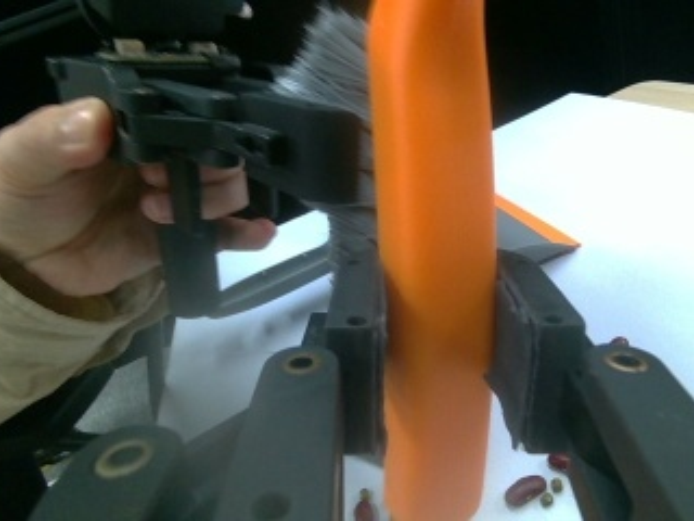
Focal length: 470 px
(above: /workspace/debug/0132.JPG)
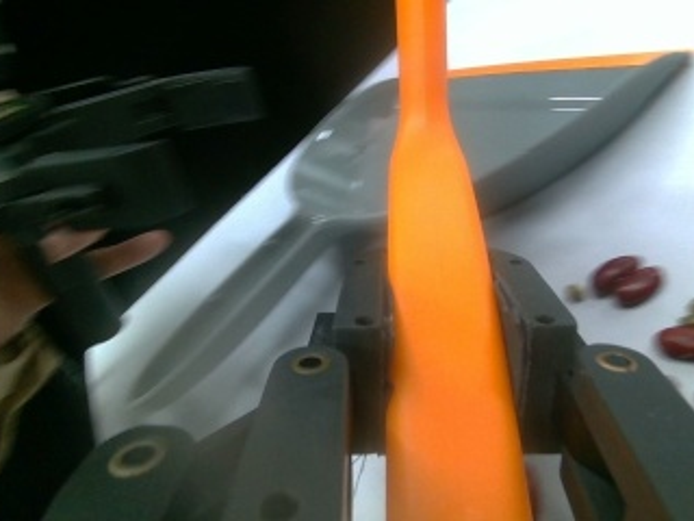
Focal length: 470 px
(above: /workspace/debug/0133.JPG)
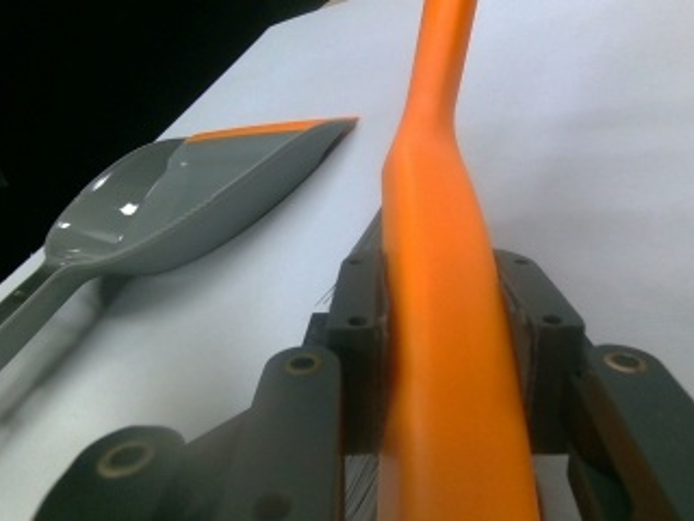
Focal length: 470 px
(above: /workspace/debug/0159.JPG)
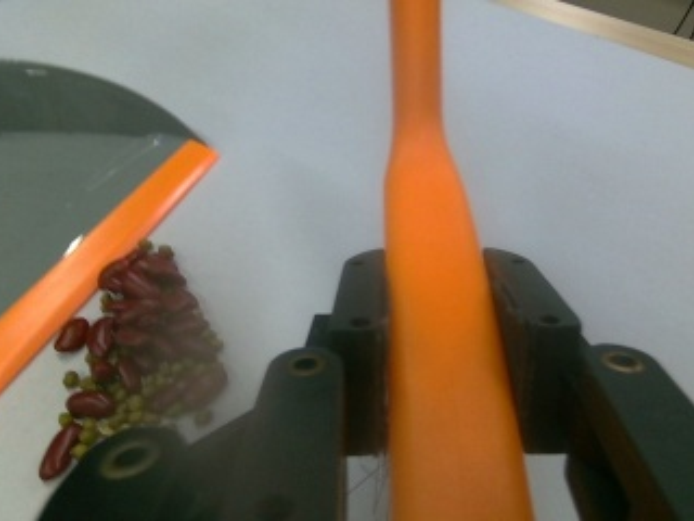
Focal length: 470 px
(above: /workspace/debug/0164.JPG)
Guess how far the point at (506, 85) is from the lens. Roughly 285mm
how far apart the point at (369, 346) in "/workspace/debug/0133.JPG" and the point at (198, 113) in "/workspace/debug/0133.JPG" Roughly 181mm
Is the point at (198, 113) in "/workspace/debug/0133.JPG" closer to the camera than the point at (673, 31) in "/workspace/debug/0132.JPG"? Yes
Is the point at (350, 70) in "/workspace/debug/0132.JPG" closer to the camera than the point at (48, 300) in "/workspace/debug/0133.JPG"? Yes
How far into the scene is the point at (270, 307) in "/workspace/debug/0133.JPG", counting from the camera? Roughly 201mm
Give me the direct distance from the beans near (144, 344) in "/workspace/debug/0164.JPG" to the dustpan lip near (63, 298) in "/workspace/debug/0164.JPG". Roughly 48mm
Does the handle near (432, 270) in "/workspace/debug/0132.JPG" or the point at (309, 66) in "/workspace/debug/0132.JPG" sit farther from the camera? The point at (309, 66) in "/workspace/debug/0132.JPG"
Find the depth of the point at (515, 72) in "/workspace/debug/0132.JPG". Roughly 930mm
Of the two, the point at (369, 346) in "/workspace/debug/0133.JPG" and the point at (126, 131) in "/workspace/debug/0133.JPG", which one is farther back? The point at (126, 131) in "/workspace/debug/0133.JPG"
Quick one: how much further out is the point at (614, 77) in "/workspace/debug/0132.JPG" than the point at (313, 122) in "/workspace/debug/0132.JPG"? Roughly 848mm
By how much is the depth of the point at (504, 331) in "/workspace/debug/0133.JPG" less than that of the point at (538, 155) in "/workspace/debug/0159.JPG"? 94mm
